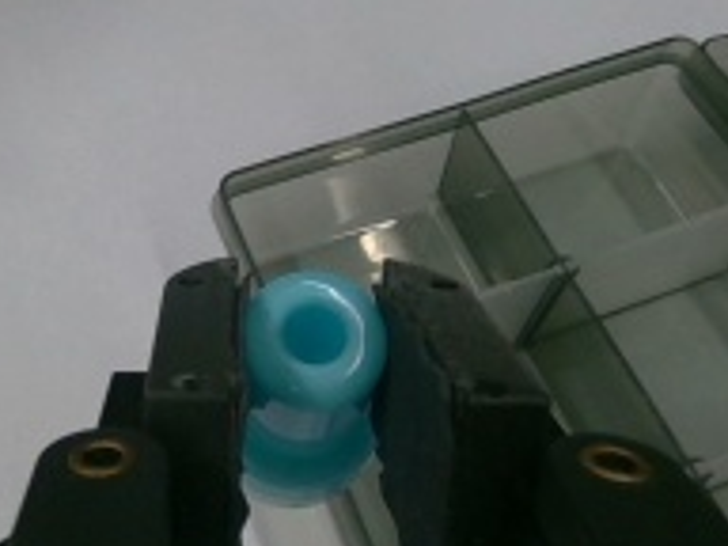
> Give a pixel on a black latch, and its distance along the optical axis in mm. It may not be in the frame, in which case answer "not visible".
not visible
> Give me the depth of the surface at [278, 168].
197 mm.
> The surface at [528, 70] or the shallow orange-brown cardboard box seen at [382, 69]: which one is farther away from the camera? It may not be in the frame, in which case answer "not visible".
not visible
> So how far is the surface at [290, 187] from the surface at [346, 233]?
About 36 mm, straight-line.
